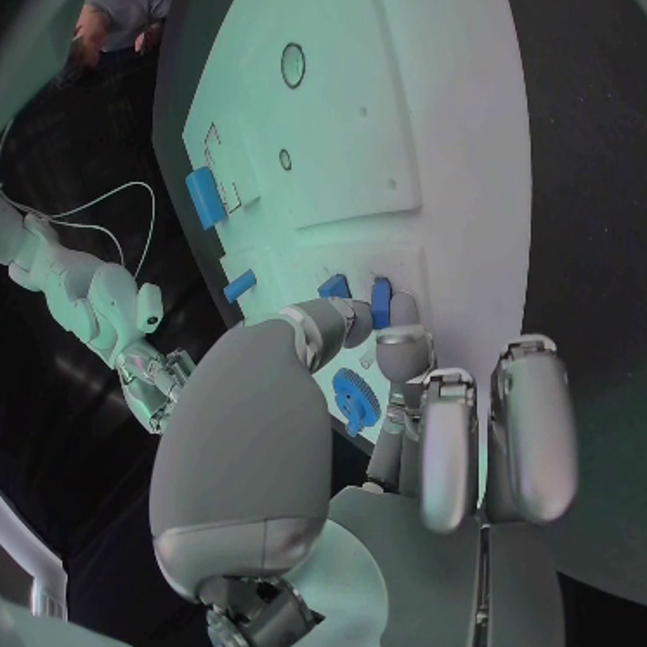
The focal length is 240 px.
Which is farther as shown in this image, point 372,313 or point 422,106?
point 372,313

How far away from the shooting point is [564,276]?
0.225ft

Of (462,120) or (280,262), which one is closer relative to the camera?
(462,120)

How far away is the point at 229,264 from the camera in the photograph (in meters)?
0.33

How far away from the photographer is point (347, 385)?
0.23 m

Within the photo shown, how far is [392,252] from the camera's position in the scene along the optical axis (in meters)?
0.12

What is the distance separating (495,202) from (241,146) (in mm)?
192

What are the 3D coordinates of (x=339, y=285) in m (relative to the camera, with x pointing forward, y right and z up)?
(0.156, 0.010, 0.020)

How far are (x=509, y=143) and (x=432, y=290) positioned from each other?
72 mm

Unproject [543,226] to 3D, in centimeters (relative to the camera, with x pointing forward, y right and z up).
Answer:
(6.8, 8.9, 3.6)

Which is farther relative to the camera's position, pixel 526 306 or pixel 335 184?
pixel 335 184

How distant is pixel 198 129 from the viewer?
0.23 meters

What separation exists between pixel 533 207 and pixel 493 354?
0.07m

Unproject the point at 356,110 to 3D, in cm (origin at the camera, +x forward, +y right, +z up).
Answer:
(10.0, 1.3, 8.5)

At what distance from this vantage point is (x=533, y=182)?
0.211ft

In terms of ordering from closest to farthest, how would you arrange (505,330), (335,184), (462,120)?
(462,120) < (505,330) < (335,184)

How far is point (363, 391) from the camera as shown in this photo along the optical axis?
0.22 metres

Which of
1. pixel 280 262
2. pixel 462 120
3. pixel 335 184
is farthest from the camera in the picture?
pixel 280 262

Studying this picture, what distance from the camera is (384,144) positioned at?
9.9 centimetres

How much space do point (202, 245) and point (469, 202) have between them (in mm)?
495

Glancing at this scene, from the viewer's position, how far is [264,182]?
0.613 ft

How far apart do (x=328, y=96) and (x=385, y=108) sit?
3.5 centimetres

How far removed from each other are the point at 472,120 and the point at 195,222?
0.48 m
